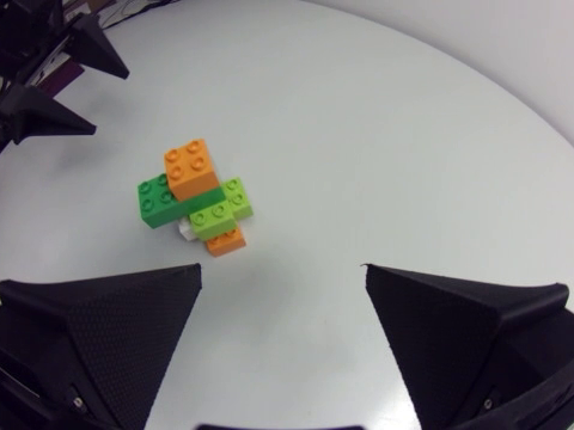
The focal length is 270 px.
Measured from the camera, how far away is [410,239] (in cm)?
23.7

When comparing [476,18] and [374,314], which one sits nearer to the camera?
[374,314]

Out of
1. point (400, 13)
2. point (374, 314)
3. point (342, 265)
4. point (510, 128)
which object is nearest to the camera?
point (374, 314)

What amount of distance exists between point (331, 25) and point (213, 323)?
55.5 centimetres

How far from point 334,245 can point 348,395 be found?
0.435 feet

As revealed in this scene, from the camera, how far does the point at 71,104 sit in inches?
15.47

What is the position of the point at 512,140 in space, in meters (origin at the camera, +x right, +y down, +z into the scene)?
(0.341, -0.107, 0.295)

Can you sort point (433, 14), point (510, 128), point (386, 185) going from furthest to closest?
point (433, 14) > point (510, 128) > point (386, 185)

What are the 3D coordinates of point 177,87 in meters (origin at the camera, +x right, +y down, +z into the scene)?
(-0.172, -0.197, 0.367)

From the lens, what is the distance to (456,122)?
309 mm

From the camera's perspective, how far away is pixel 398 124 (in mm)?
307

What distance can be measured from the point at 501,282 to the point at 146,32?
852 millimetres

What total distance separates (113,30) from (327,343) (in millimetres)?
991

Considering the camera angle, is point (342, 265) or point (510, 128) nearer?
point (342, 265)

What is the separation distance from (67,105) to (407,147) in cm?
62.4

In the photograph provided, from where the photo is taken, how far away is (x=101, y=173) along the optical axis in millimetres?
295

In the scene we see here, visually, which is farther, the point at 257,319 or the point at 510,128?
the point at 510,128

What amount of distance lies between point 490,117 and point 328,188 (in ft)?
1.005

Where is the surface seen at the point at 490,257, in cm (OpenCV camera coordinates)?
(20.9, 4.7, 22.0)

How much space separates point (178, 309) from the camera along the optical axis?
0.095 meters

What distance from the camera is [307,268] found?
0.757ft

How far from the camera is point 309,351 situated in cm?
19.8

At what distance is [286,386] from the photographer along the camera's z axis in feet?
0.607
